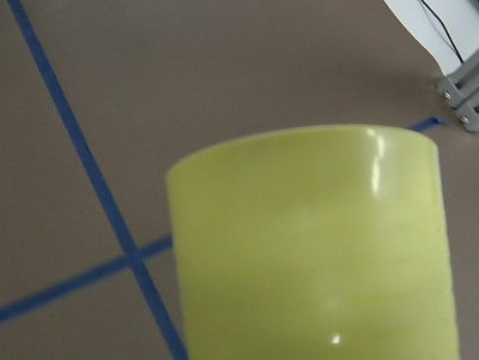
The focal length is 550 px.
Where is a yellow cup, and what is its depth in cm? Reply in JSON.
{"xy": [309, 232], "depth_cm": 11.4}
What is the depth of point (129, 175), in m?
0.429
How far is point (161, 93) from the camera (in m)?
0.483
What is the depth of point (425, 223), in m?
0.127
